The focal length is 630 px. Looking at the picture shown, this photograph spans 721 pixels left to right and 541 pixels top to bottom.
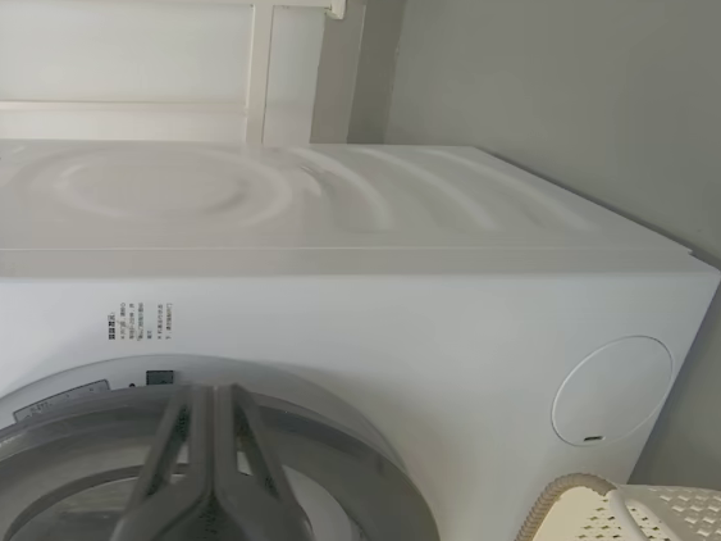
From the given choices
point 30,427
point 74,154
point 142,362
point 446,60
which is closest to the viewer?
point 30,427

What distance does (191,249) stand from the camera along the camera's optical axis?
441 millimetres

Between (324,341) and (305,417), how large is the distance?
0.204 feet

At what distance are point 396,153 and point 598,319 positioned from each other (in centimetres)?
36.3

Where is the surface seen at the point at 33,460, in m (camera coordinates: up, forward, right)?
(-0.127, 0.370, -0.212)

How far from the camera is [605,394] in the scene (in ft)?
1.795

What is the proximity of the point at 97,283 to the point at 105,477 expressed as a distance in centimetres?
14.2

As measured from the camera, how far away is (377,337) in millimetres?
463

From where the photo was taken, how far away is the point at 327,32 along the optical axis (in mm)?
1165

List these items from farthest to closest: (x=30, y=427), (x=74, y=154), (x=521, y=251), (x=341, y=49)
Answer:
(x=341, y=49) → (x=74, y=154) → (x=521, y=251) → (x=30, y=427)

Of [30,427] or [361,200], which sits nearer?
[30,427]

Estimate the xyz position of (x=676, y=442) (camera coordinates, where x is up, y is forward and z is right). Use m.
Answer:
(-0.145, 0.594, 0.257)

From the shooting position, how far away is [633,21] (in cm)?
64.3

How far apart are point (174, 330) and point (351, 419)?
14.0 centimetres

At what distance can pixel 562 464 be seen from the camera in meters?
0.570

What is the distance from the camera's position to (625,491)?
0.483m

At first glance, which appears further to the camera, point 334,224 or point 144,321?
point 334,224

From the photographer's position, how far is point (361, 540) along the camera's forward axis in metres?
0.490

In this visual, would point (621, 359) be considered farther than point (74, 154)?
No

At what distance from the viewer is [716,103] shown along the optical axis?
564 millimetres

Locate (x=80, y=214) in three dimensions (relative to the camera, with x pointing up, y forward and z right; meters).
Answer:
(0.047, 0.474, -0.226)

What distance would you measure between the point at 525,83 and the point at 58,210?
55.5 centimetres

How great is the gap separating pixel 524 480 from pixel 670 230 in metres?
0.244
